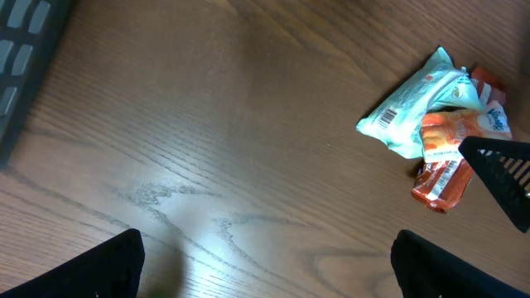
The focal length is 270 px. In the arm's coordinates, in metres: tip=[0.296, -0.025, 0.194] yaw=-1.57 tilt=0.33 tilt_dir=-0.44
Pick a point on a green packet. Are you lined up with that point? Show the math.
Green packet: pixel (439, 88)
Going straight down, the gripper lands at: (239, 151)
Error right in the picture ≈ 0.197 m
Error up in the picture ≈ 0.069 m
Picture right, in the arm's axes = (cos(yaw), sin(yaw)) = (cos(-1.57), sin(-1.57)) = (0.001, -1.000)
Picture up, in the arm's axes = (-sin(yaw), cos(yaw)) = (1.000, 0.001)
Move = error right · picture right + error up · picture up = 0.197 · (0.001, -1.000) + 0.069 · (1.000, 0.001) = (0.069, -0.197) m
New position = tip + move = (0.296, -0.025) + (0.069, -0.197) = (0.365, -0.222) m
Length of the move = √(0.069² + (-0.197)²) = 0.209 m
Lined up (within 0.02 m)? 0.209 ≥ 0.02, so no
